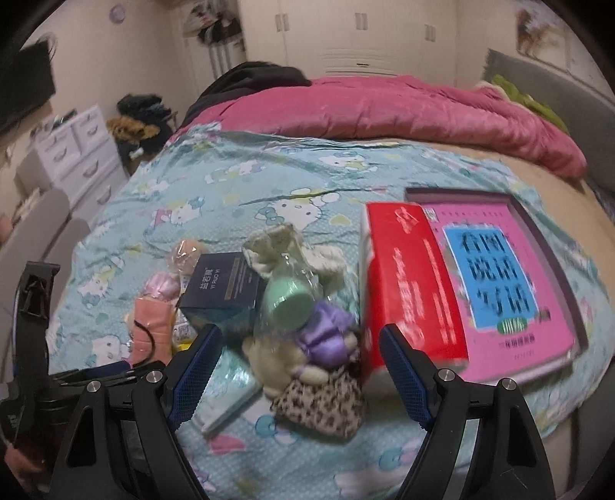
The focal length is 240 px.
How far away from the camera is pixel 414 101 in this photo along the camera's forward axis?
518 mm

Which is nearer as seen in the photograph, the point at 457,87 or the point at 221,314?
the point at 221,314

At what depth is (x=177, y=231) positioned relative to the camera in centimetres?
34.9

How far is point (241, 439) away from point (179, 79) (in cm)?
350.0

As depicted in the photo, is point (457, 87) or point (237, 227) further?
point (457, 87)

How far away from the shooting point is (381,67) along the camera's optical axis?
1799 millimetres

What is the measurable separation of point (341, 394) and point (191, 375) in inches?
5.37

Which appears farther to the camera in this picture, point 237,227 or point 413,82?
point 413,82

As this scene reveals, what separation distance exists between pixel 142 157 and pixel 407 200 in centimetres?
160.2

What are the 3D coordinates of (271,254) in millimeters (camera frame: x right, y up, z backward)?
(-28, 8, -213)

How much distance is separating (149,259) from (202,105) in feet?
2.95

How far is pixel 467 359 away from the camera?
0.12 meters

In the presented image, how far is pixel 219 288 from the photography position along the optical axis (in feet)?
0.68

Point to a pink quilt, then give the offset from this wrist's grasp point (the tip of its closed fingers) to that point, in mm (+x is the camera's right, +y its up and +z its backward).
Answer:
[384, 108], offset (217, 447, -375)

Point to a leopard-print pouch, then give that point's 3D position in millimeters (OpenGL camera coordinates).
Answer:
[323,402], at (17, -111, -167)

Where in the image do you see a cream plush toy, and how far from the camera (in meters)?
(277,362), 0.192 meters

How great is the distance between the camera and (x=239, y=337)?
216mm

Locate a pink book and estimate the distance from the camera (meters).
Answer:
(504, 285), 0.222 meters

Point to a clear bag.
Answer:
(290, 304)

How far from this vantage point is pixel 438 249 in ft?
0.62

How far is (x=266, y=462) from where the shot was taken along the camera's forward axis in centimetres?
15.9

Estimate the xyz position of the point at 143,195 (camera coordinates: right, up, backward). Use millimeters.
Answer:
(-371, 157, -446)

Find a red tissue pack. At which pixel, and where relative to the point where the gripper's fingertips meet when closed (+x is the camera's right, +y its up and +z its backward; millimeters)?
[411,285], offset (82, 20, -37)
